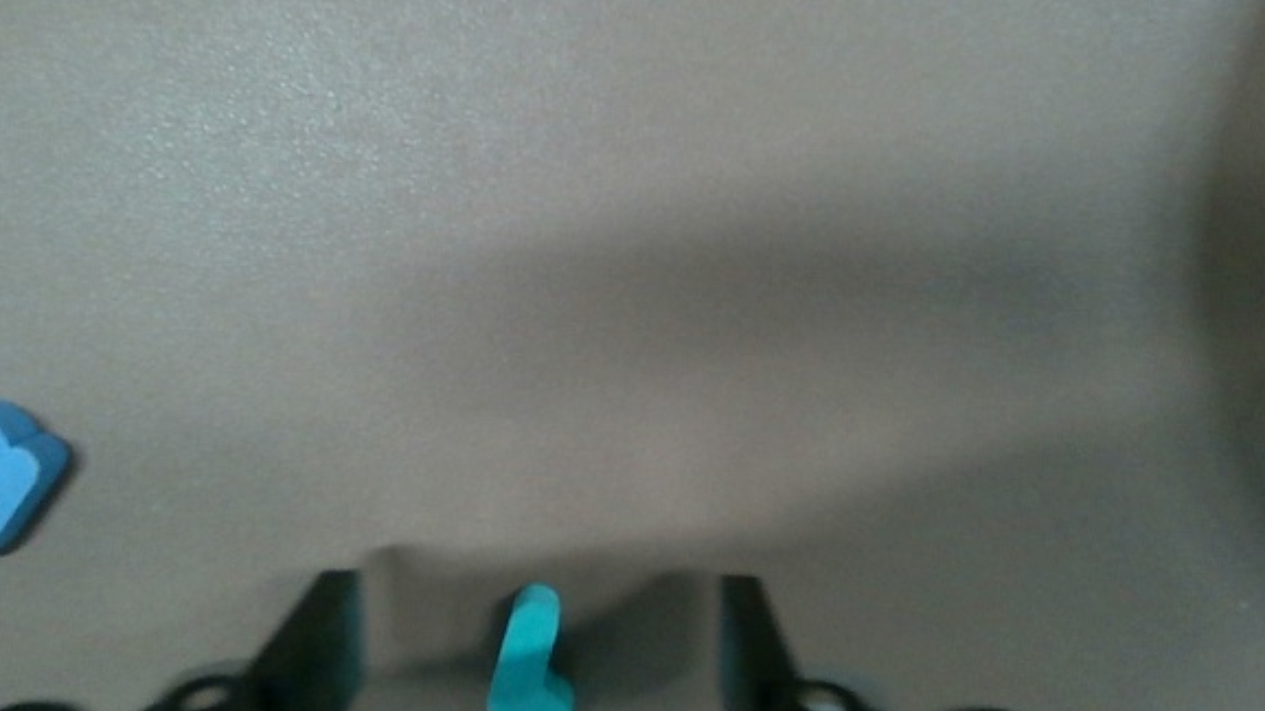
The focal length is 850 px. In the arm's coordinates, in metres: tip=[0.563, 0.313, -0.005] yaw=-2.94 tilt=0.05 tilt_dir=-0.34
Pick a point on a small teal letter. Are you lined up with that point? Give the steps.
Small teal letter: pixel (529, 666)
Where the gripper would land: (546, 613)
Error right in the image ≈ -0.003 m
Error up in the image ≈ -0.008 m
Image right, in the arm's axes = (cos(yaw), sin(yaw)) = (cos(-2.94), sin(-2.94)) = (-0.980, -0.200)
Image up, in the arm's axes = (-sin(yaw), cos(yaw)) = (0.200, -0.980)
Move = error right × image right + error up × image up = -0.003 × (-0.980, -0.200) + (-0.008) × (0.200, -0.980) = (0.001, 0.008) m
Goal = tip + move = (0.563, 0.313) + (0.001, 0.008) = (0.564, 0.321) m
Distance to move = √(0.001² + 0.008²) = 0.008 m
Lined up (within 0.02 m)? 0.008 < 0.02, so yes
